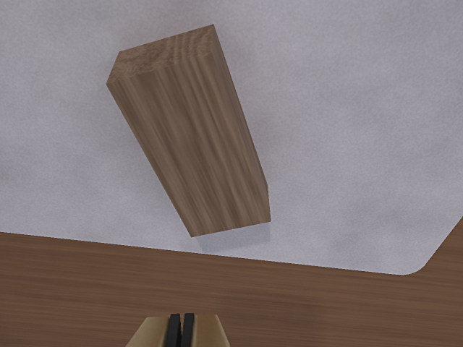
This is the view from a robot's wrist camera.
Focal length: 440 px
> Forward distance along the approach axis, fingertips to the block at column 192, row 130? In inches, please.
1.6
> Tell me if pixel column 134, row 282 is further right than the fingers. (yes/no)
no
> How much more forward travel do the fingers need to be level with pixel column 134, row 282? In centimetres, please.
9.8
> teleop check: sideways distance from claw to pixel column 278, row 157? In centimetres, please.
right 2.8
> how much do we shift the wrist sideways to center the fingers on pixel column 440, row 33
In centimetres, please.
right 6.9
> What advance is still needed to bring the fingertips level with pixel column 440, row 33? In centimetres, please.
4.9
